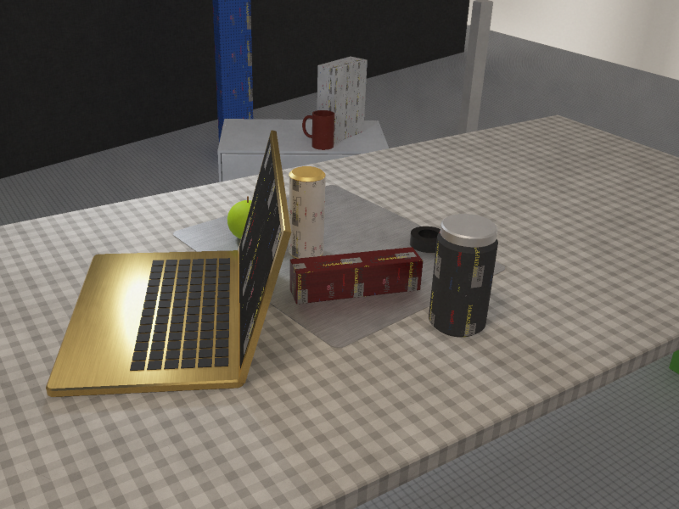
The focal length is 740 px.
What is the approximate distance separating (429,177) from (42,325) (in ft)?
2.55

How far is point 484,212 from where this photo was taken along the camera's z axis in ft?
4.23

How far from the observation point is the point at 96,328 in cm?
90.8

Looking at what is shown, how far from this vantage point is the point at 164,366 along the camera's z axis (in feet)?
2.77

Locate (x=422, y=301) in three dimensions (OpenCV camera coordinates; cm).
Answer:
(11.4, 6.5, 101.5)

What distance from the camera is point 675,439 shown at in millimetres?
1932

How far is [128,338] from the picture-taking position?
892 mm

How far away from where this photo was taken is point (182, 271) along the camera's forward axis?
40.97 inches

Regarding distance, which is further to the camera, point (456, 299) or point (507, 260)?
point (507, 260)

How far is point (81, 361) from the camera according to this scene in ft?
2.78

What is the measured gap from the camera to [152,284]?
1005mm

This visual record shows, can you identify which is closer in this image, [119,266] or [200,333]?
[200,333]

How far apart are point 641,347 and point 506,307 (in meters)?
0.18

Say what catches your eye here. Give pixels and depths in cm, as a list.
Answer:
- jar (462,275): 89.5 cm
- box (355,275): 100.0 cm
- can (306,211): 106.6 cm
- laptop (177,309): 95.2 cm

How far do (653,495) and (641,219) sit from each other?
2.695 feet

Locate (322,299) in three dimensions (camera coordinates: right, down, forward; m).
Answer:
(-0.024, 0.062, 1.004)

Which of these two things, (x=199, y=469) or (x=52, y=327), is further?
(x=52, y=327)

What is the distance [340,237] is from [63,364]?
488 mm
